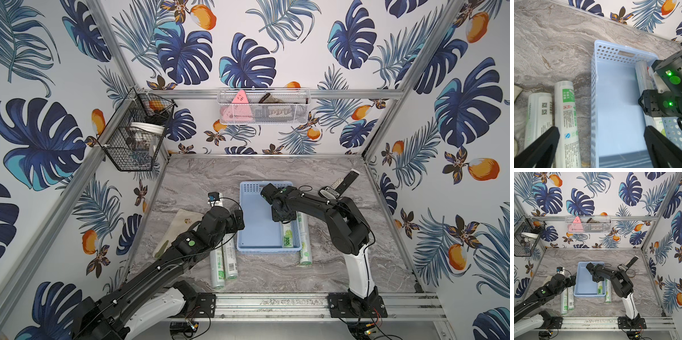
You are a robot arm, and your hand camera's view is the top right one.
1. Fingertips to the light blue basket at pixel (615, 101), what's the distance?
Something like 220 mm.
